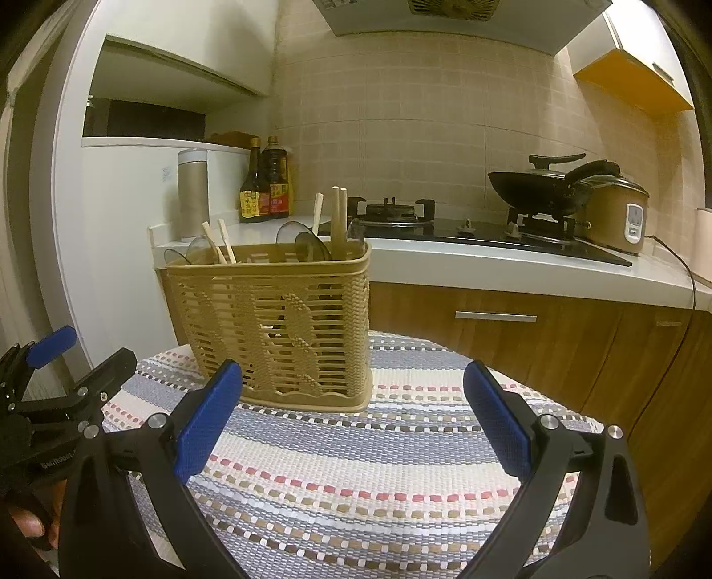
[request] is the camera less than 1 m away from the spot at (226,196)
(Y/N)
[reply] Y
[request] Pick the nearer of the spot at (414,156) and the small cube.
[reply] I don't see the small cube anywhere in the frame.
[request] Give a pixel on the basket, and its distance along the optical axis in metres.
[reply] (276,325), 0.209 m
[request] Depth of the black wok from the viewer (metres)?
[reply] Its depth is about 0.488 m.
